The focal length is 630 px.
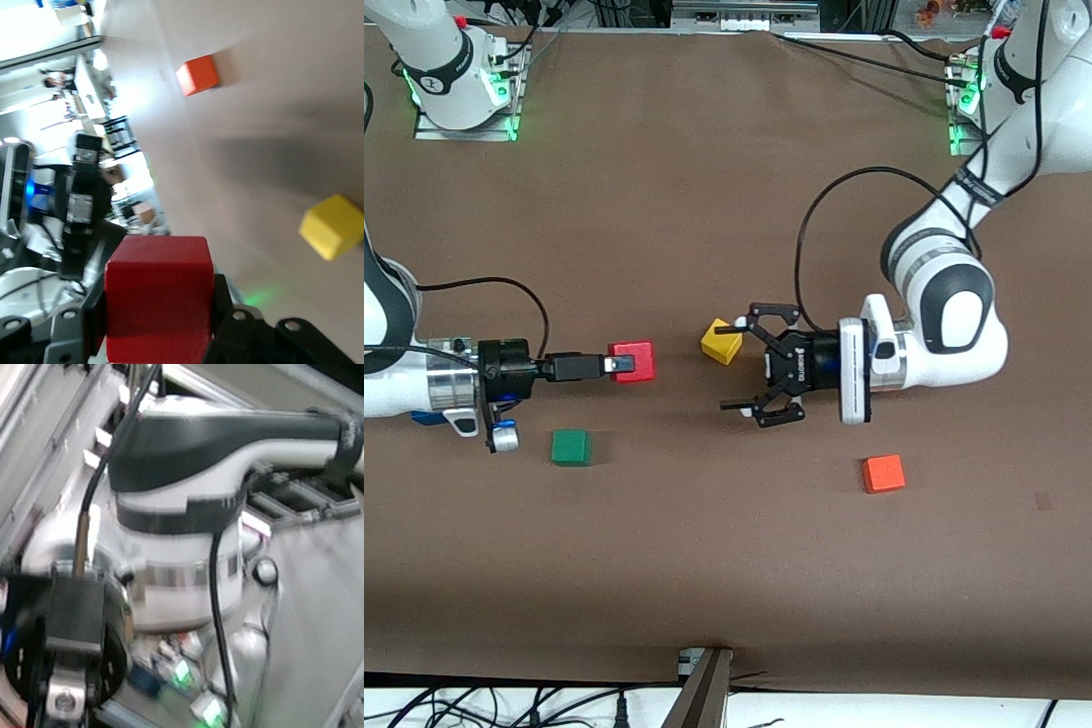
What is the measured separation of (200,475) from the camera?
518 millimetres

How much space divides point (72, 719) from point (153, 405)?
1.058ft

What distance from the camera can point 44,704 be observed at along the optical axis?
0.945 feet

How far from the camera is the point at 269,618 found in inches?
103.47

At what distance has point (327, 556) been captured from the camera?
2864mm

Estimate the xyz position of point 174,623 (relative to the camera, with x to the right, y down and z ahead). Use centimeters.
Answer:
(-0.7, 6.6, 54.2)

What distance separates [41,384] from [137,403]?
3.120 ft

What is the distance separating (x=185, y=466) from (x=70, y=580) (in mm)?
201

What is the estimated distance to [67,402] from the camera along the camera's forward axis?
1435 mm

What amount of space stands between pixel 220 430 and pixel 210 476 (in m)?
0.039

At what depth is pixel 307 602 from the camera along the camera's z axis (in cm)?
276.2

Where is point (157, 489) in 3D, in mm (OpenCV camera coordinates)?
(-22, -45, 513)

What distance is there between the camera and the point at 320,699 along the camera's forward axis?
2167mm

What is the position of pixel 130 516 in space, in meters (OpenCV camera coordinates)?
(-0.043, -0.024, 0.518)

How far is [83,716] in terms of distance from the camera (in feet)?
0.958

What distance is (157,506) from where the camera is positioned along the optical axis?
0.515 metres
